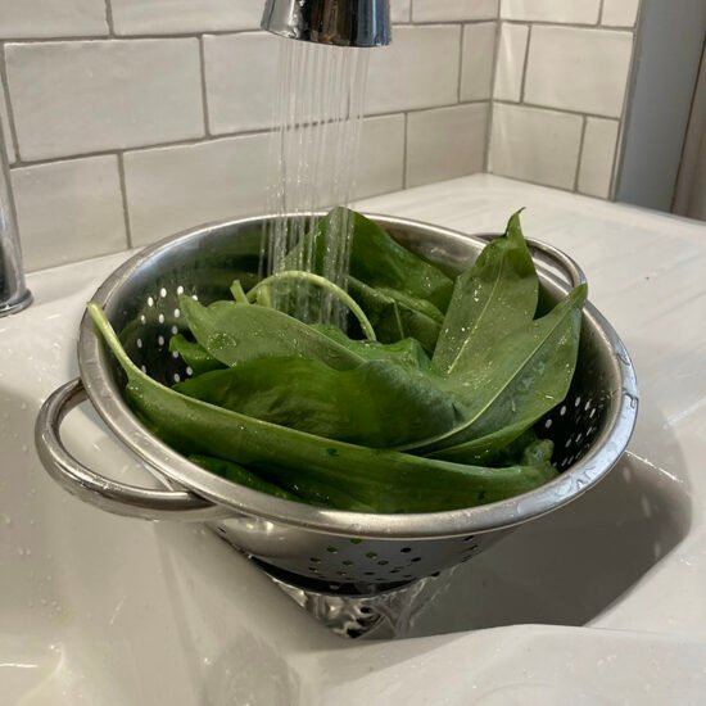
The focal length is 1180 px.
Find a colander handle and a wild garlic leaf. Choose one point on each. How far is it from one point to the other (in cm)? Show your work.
Colander handle: pixel (107, 485), depth ≈ 48.3 cm
Wild garlic leaf: pixel (312, 453), depth ≈ 50.1 cm
Gap across the image ≈ 8.4 cm
Depth gap = 50.1 - 48.3 = 1.8 cm
Distance = sqrt(gap across the image^2 + depth gap^2) = sqrt(8.4^2 + 1.8^2) = 8.6 cm
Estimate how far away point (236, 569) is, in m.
0.540
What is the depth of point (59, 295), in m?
0.744
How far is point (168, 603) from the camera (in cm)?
57.6
